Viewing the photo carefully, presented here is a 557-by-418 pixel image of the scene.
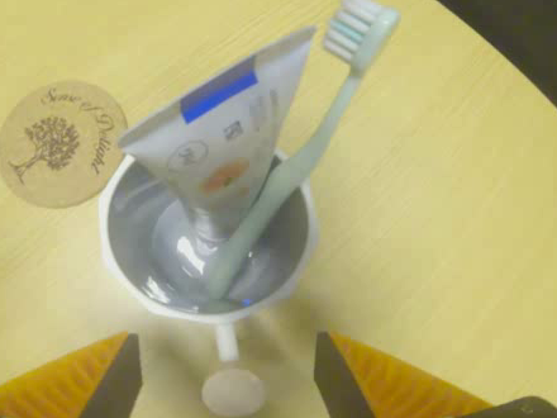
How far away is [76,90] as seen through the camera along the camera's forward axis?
23.9 cm

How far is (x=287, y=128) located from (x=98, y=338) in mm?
179

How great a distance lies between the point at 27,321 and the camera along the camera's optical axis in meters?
0.20

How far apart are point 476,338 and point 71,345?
0.24 meters

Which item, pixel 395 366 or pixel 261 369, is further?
pixel 261 369

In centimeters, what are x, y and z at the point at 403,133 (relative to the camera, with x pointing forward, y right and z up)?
(25.7, 8.2, 5.4)

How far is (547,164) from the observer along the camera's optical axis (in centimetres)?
26.5

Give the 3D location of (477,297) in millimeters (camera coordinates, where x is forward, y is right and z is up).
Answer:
(231, 124, -62)

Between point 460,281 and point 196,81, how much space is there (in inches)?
8.52

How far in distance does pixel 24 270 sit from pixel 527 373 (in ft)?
1.06

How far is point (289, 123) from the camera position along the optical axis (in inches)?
9.91

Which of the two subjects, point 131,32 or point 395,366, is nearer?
point 395,366

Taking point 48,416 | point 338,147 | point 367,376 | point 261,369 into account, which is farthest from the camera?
point 338,147

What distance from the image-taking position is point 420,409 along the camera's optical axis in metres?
0.10

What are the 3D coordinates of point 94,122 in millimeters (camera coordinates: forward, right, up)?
(235, -113, 61)

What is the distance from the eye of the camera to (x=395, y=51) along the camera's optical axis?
0.28m

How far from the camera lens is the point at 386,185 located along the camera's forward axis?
0.25 m

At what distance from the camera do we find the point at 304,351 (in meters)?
0.21

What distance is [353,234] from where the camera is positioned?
0.24 m

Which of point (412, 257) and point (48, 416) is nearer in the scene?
point (48, 416)

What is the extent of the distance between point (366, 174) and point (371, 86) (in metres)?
0.07

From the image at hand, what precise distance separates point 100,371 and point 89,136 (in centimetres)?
17.3

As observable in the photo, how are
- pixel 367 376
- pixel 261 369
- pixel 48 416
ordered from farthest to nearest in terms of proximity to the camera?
pixel 261 369 > pixel 367 376 > pixel 48 416
